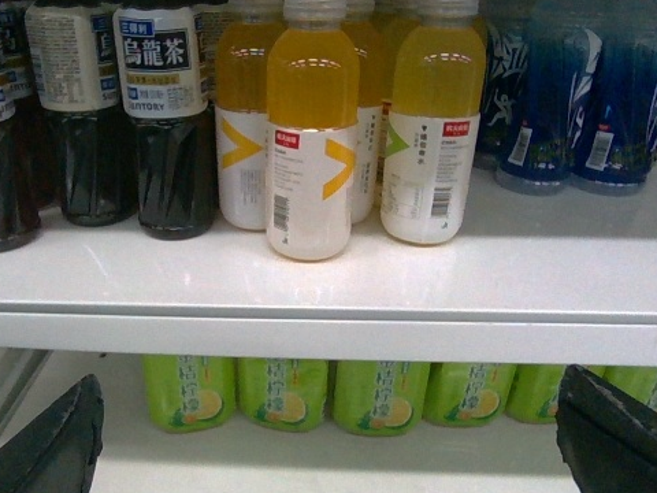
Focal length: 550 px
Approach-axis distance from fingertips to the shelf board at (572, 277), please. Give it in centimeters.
26.9 centimeters
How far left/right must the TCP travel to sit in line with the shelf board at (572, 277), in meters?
0.205 meters right
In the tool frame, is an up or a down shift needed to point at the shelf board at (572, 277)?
down
